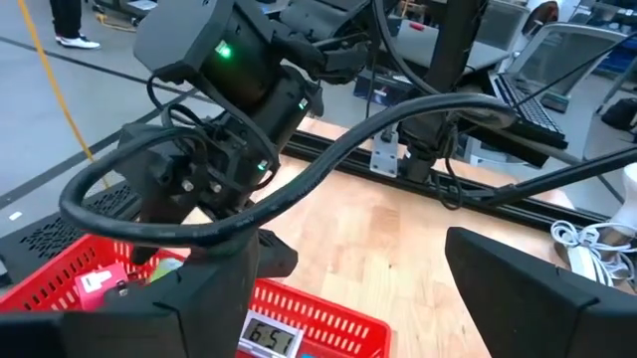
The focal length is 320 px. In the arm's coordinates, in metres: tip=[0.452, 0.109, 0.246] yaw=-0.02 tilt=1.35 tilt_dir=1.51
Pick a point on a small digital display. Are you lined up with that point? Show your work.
Small digital display: pixel (272, 339)
Where the gripper would land, going straight down: below the image
Offset right in the image ≈ -0.014 m
Offset up in the image ≈ 0.095 m
Image right, in the arm's axes = (cos(yaw), sin(yaw)) = (cos(-0.02), sin(-0.02)) = (1.000, -0.020)
Image up, in the arm's axes = (-sin(yaw), cos(yaw)) = (0.020, 1.000)
Move = offset right · image right + offset up · image up = -0.014 · (1.000, -0.020) + 0.095 · (0.020, 1.000) = (-0.012, 0.095) m
Target = tip + move = (0.452, 0.109) + (-0.012, 0.095) = (0.440, 0.204) m
Length of the move = √((-0.012)² + 0.095²) = 0.096 m
Lined up (within 0.02 m)? 0.096 ≥ 0.02, so no
